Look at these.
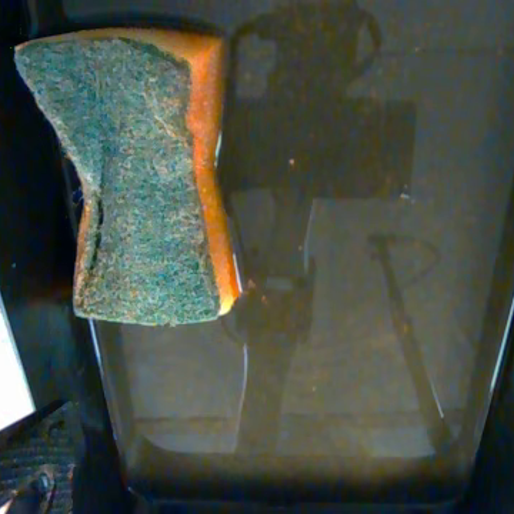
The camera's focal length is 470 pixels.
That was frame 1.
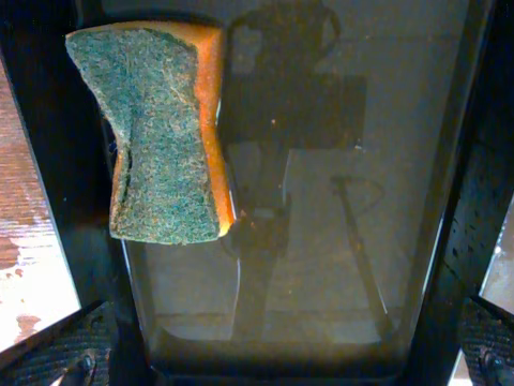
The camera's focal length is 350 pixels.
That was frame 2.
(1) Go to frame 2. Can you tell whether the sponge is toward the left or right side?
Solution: Left
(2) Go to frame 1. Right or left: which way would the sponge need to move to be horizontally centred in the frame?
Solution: Right
